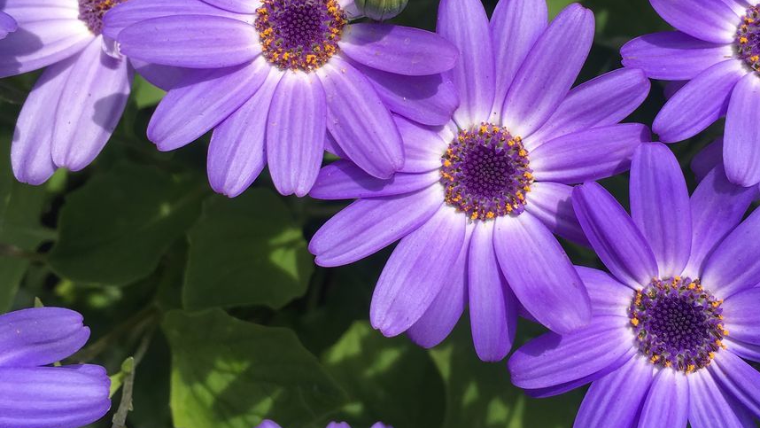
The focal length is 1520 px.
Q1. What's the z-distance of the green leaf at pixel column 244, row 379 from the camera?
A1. 268 mm

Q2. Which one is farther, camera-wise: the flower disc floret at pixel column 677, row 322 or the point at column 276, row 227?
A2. the point at column 276, row 227

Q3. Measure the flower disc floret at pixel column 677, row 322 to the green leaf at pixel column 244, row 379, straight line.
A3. 86 mm

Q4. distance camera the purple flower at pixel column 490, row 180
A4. 223 mm

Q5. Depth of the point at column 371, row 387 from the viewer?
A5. 292 mm

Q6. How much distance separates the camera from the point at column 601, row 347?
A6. 216 mm

